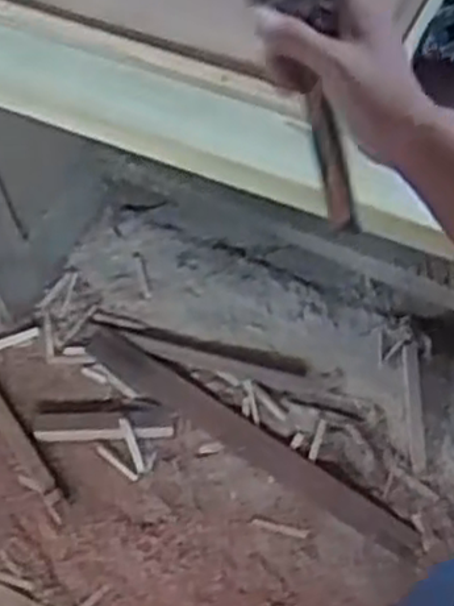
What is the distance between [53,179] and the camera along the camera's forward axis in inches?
71.48

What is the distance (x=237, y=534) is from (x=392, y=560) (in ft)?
0.964

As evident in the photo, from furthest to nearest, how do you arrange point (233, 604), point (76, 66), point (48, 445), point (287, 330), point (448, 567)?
point (287, 330)
point (48, 445)
point (233, 604)
point (76, 66)
point (448, 567)

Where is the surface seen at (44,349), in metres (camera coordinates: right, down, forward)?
(-0.379, 0.102, 1.845)

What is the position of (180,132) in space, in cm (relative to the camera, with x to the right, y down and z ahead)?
(-5.1, -18.4, 103.2)

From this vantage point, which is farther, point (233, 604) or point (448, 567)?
point (233, 604)

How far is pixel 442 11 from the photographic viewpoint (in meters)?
1.093

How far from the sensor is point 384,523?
1.612 meters

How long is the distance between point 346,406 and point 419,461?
185 mm

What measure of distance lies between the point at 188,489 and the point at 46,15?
34.77 inches

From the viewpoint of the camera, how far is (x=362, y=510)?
162.9 cm

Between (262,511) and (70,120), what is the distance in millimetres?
861

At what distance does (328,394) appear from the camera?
5.820ft

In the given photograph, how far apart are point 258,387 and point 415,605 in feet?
3.064

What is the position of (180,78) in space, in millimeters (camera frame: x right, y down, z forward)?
(-52, -252, 1080)

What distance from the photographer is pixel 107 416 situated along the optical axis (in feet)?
5.712

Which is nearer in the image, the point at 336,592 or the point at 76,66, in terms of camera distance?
the point at 76,66

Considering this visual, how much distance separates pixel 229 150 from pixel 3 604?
37.54 inches

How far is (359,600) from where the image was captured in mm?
1528

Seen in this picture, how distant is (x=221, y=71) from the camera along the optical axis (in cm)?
107.9

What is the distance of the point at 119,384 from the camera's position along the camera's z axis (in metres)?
1.793

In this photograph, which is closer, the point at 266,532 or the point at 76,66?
the point at 76,66

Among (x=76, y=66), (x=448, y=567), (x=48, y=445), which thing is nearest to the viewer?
(x=448, y=567)
